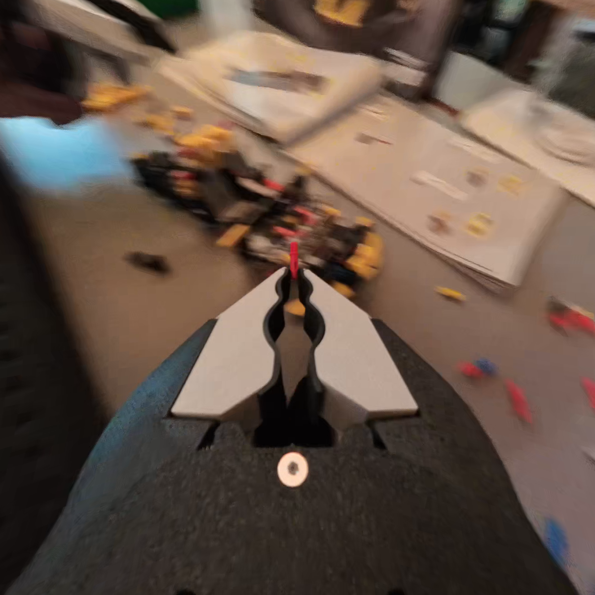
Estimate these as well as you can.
Question: Range to the small red pin located at [293, 256]? Roughly is fine.
Answer: Around 15 cm.

Question: What distance is the spot at [345, 165] from the camera at? Roughly is fine.
Answer: Around 28 cm.

Question: Which one is farther, camera-wise: the spot at [405, 429] or the spot at [135, 379]?
Answer: The spot at [135, 379].

Question: Distance of the spot at [249, 152] from the lens? Roughly is fine.
Answer: Around 29 cm.

Question: which of the spot at [541, 475] and the spot at [169, 116] does the camera see from farther away
Answer: The spot at [169, 116].

Question: Please report the distance between the lens and the spot at [23, 411]. Roughly is fine.
Answer: Around 14 cm.

